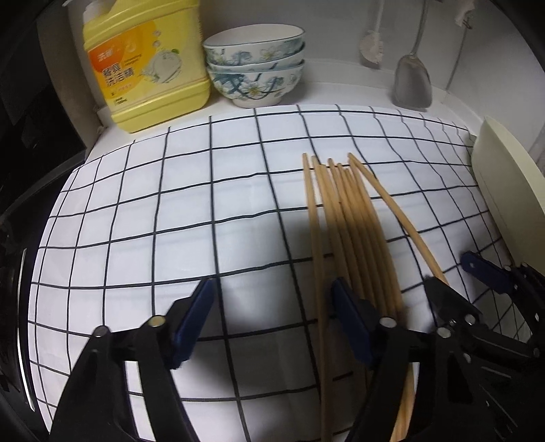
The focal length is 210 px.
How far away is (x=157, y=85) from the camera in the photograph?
172 millimetres

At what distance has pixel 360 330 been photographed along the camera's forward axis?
0.070 metres

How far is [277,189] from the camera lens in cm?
15.9

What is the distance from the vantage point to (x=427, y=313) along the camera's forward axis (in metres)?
0.108

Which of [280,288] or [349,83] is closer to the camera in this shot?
[280,288]

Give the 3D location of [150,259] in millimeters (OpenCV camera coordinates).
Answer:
(-86, 23, 129)

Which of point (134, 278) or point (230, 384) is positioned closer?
point (230, 384)

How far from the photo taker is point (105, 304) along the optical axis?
0.110 m

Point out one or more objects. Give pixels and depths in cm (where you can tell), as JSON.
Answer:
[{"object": "checked cloth", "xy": [170, 211], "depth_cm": 14.9}, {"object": "yellow detergent bottle", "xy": [143, 65]}]

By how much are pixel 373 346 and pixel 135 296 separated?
0.142 metres

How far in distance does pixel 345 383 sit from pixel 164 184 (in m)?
0.199

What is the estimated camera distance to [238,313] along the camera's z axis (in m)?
0.114

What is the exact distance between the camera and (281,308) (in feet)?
0.378

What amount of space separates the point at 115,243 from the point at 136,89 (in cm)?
17.8

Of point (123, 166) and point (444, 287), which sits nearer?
point (444, 287)

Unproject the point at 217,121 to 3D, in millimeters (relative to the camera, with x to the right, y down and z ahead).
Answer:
(-56, -109, 190)

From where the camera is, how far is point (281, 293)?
0.393 ft

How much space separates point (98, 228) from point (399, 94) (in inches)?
16.89
